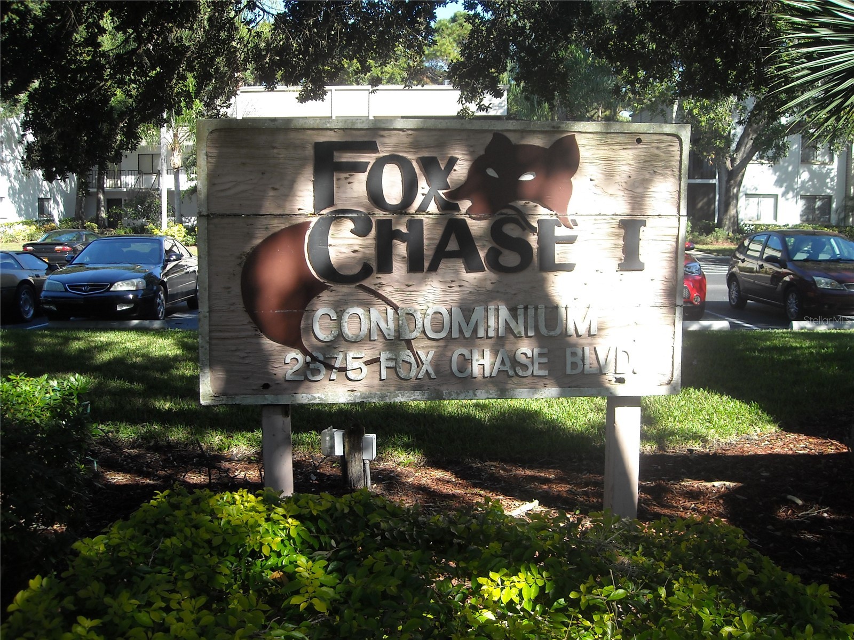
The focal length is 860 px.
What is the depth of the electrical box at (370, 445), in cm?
492.0
